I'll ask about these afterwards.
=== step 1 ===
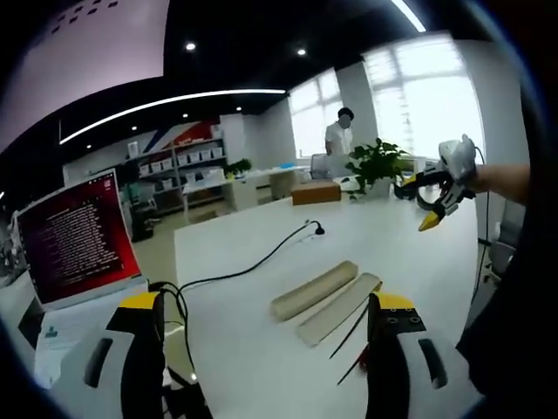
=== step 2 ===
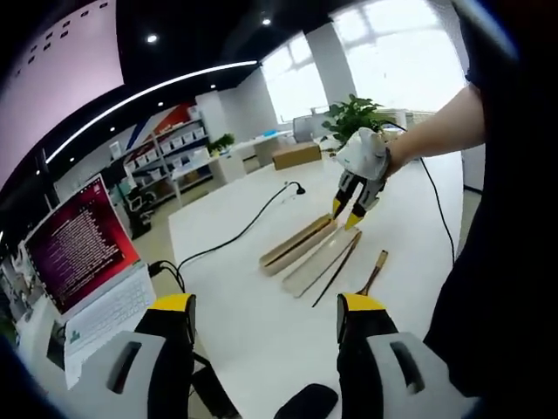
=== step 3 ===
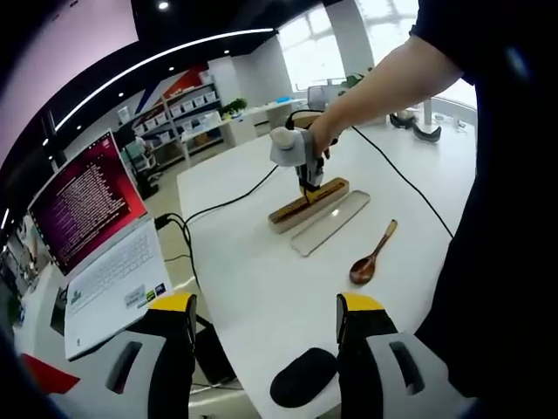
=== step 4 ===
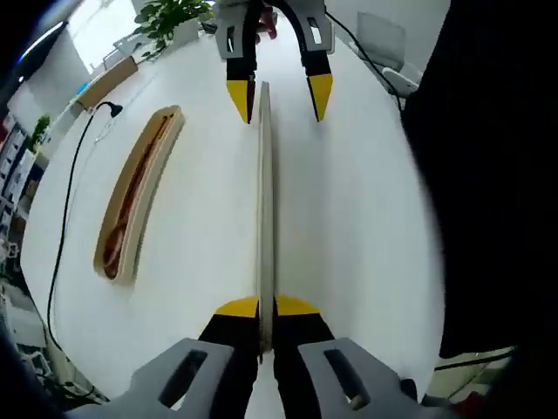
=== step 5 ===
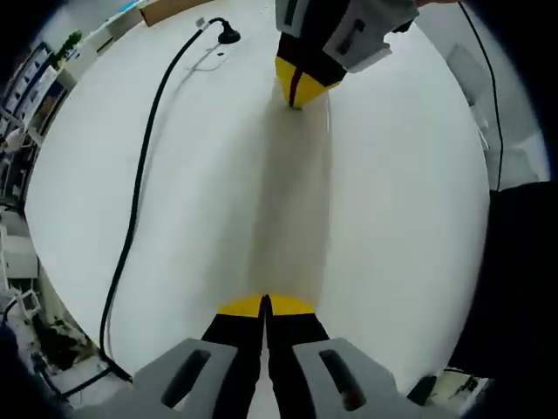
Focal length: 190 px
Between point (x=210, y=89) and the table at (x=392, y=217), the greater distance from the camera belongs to point (x=210, y=89).
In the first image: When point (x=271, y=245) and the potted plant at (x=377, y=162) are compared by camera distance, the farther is the potted plant at (x=377, y=162).
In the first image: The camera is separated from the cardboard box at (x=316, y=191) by 41.9 inches.
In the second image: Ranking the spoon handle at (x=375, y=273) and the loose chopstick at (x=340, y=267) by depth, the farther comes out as the loose chopstick.
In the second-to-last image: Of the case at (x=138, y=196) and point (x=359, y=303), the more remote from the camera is the case at (x=138, y=196).
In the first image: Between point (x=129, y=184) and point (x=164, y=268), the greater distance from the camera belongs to point (x=129, y=184).
